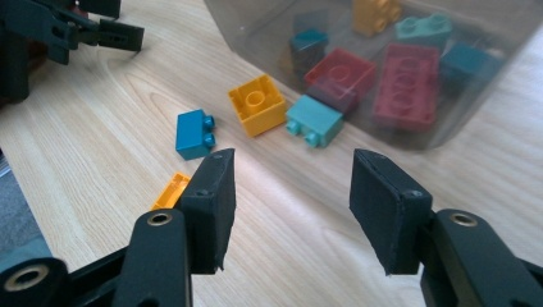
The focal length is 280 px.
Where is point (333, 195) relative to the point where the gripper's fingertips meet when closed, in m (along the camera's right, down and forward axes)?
(0.028, 0.018, 0.051)

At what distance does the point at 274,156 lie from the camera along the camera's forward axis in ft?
0.607

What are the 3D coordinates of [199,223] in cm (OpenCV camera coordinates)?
(-1.9, 1.9, 7.4)

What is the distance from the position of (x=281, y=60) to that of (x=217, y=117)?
65 mm

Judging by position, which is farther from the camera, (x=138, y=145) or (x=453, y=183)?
(x=138, y=145)

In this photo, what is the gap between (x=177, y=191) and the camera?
0.584ft

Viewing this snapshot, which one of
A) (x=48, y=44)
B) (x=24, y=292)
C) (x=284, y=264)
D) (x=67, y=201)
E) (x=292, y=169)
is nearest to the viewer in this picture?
(x=24, y=292)

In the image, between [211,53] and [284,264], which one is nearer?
[284,264]

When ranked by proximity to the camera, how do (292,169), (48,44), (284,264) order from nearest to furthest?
(284,264), (292,169), (48,44)

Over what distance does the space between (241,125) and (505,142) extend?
162 mm

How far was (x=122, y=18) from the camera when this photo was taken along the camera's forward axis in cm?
32.7

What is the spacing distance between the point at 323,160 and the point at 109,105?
0.199m

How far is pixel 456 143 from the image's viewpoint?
0.534 feet

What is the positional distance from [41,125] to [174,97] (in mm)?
135

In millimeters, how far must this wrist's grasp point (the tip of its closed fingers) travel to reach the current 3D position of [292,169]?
65

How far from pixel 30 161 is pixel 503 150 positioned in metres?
0.345

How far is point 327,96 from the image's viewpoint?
17.3 centimetres

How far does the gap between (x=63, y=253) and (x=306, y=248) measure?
160 millimetres

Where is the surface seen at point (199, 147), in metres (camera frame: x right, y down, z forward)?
(-0.048, -0.004, 0.188)

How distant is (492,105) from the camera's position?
0.170m

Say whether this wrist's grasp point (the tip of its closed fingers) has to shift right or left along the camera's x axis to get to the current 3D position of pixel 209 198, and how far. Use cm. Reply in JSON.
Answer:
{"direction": "left", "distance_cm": 2.5}

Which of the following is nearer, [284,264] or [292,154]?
[284,264]

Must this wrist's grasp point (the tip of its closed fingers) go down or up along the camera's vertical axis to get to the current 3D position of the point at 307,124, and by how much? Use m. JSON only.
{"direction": "up", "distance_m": 0.024}

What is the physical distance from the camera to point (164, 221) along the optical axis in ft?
0.227

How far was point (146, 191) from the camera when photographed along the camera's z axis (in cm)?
19.3

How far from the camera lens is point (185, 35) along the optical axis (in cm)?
28.0

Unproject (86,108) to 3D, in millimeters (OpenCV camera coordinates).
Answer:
(-170, -42, 255)
